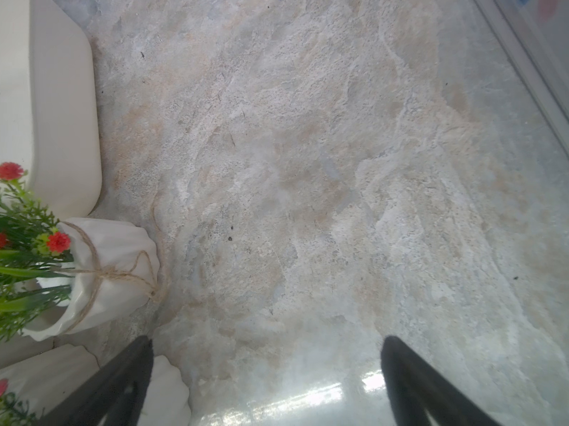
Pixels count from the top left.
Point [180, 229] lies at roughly 264 millimeters from the camera.
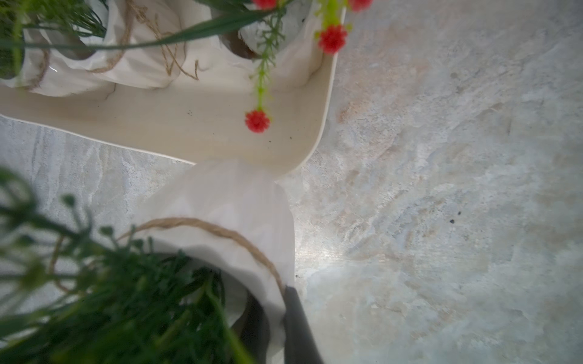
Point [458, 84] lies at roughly 184 millimeters from the camera.
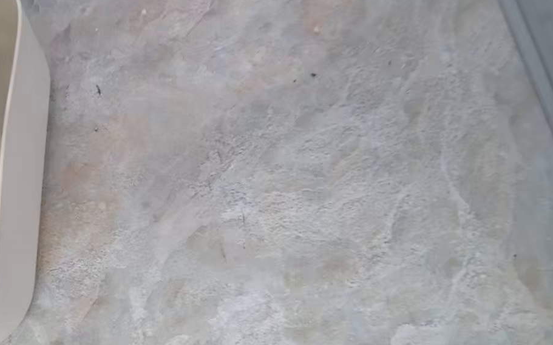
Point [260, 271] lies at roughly 307 millimeters from the camera.
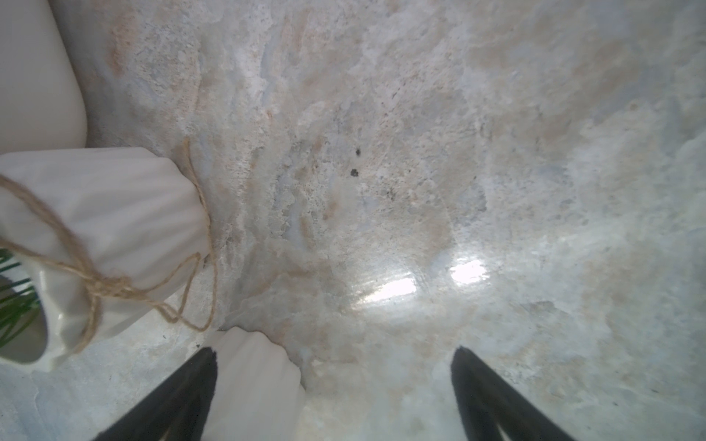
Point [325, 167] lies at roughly 144 millimeters from the camera.
